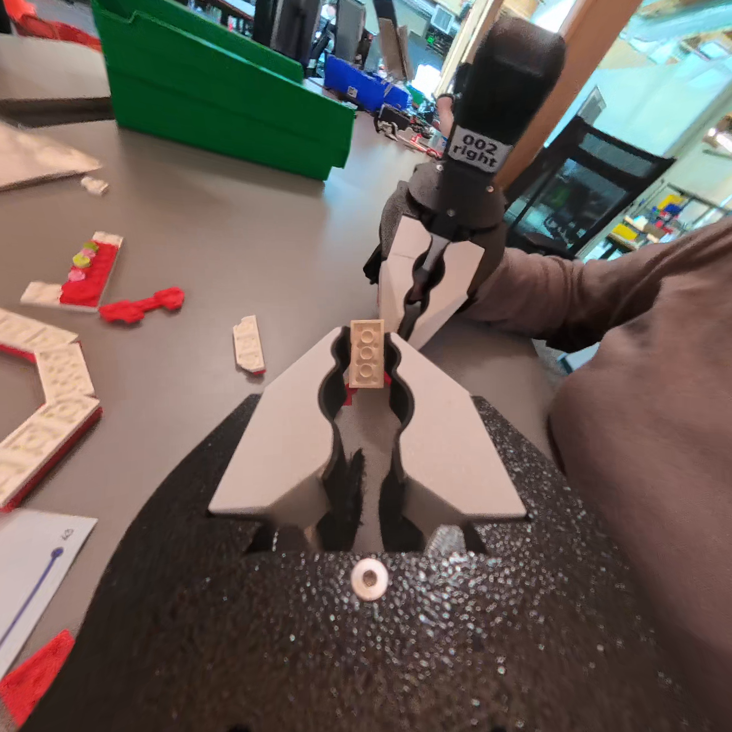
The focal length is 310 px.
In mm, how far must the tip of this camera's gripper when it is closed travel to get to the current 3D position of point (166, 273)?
174

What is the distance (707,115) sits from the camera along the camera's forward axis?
202.2 cm

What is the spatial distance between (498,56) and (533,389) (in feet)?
0.908

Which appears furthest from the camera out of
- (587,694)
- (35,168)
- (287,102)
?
(287,102)

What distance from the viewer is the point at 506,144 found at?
199 millimetres

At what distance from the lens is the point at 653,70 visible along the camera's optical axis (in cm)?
289.2

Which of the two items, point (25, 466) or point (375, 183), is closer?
point (25, 466)

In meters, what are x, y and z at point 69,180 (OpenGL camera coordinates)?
(-0.243, 0.153, -0.252)

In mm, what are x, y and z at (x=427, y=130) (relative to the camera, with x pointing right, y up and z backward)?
(328, 1245, -1626)

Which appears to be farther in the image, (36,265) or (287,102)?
(287,102)

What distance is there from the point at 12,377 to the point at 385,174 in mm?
759

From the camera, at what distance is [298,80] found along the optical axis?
0.525 metres

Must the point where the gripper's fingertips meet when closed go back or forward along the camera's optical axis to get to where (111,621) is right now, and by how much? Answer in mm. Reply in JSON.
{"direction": "back", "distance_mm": 104}

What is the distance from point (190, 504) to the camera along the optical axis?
0.064 m

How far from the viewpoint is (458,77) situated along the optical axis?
2.028m

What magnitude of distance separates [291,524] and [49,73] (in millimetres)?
598

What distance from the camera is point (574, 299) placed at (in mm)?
371

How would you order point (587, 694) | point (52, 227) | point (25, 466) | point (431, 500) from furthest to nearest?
point (52, 227)
point (25, 466)
point (431, 500)
point (587, 694)

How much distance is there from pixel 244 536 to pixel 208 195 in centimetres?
36.8

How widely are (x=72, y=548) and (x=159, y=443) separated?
0.048 meters

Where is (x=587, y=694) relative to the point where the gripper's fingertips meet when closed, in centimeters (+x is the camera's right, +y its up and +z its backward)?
(2.8, -5.7, 11.3)

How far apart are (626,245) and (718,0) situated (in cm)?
252.2

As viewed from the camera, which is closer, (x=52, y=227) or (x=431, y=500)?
(x=431, y=500)

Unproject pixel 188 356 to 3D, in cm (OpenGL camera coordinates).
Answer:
(-11.0, 0.6, -19.0)

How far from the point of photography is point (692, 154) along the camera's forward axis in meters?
3.894

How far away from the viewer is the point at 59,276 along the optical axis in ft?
0.621

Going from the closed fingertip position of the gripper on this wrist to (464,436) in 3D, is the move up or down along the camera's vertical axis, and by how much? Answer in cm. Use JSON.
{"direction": "down", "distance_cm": 3.4}
